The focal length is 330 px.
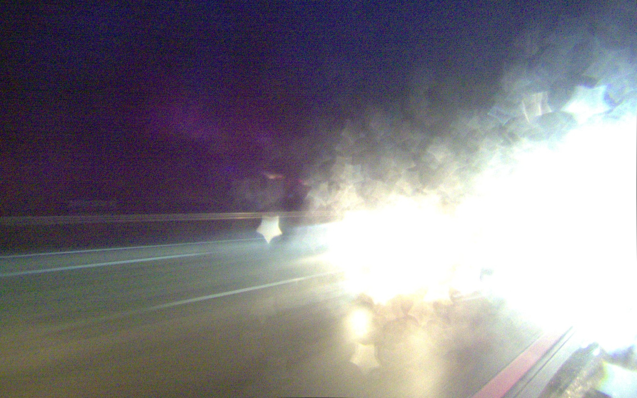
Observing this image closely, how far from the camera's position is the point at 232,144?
3900 centimetres

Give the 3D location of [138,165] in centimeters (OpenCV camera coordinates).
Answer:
(-1017, -166, 1910)

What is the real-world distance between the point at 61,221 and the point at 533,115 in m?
75.1

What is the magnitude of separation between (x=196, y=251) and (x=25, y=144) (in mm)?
14314

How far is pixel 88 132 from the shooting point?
75.7 feet

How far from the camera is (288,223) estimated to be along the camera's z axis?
55.9 ft

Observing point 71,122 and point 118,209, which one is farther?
point 71,122

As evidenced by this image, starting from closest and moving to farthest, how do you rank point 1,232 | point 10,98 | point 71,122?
point 1,232, point 10,98, point 71,122

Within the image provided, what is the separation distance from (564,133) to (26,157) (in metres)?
72.7

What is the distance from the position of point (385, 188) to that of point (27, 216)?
27521mm

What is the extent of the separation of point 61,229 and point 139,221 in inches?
98.6

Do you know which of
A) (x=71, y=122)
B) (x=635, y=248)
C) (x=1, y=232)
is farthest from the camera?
(x=71, y=122)

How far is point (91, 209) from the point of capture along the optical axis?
40.8ft

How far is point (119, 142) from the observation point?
19530 millimetres

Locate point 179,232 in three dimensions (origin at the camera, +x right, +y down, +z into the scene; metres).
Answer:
(-5.66, 1.49, 13.86)

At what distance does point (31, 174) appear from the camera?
663 inches

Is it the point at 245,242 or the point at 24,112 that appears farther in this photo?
the point at 24,112

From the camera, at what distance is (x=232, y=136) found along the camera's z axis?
3948 centimetres

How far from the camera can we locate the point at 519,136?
53.0 m

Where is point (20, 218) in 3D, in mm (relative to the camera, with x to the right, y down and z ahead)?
(-10014, 762, 11226)

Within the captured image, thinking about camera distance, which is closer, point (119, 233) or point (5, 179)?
point (119, 233)

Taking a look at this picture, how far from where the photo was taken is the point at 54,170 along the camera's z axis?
17.7 m

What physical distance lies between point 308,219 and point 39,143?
15.0 meters
